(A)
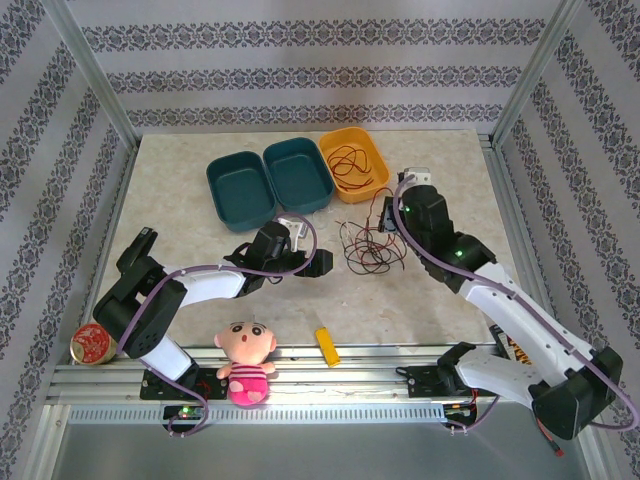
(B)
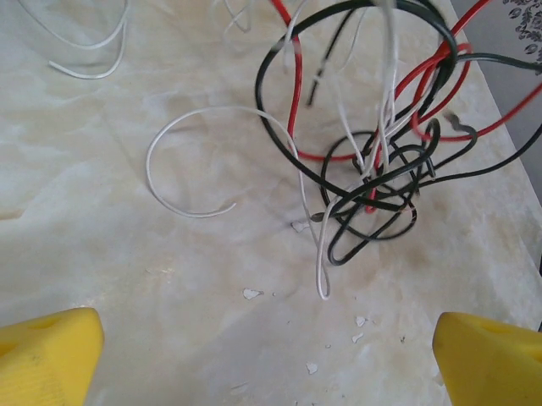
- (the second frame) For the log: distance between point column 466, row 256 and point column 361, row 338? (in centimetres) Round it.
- 17 cm.
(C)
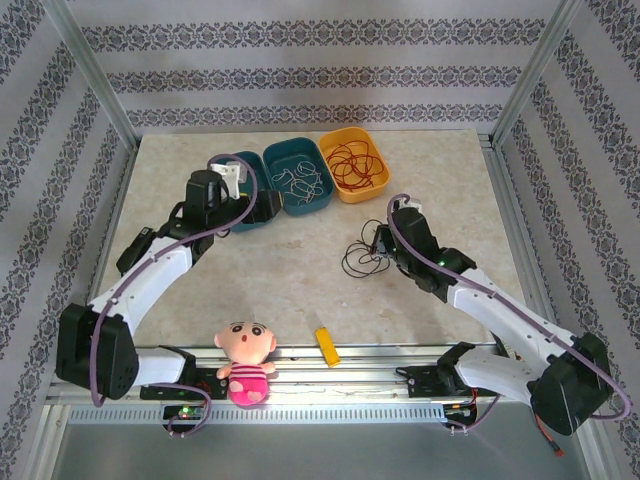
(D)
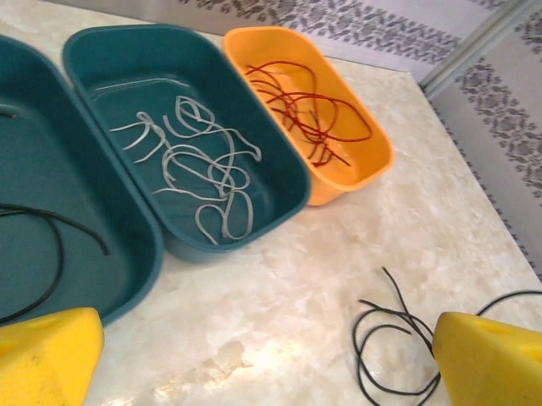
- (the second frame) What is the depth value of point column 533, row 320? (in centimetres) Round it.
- 35 cm.
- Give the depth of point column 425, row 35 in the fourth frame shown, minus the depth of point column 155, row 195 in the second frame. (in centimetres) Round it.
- 49 cm.
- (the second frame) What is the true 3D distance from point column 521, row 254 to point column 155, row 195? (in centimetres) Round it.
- 42 cm.
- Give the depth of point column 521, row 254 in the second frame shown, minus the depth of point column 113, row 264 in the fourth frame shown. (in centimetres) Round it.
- 11 cm.
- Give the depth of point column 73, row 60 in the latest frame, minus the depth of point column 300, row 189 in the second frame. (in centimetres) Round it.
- 8 cm.
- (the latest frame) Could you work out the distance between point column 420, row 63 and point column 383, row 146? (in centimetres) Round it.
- 41 cm.
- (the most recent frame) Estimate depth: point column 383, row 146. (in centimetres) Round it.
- 44 cm.
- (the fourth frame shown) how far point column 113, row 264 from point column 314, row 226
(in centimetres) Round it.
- 22 cm.
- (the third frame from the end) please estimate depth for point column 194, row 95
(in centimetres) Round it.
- 18 cm.
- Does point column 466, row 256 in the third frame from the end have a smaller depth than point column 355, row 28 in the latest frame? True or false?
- True.
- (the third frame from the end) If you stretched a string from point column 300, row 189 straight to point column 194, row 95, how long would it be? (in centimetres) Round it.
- 8 cm.
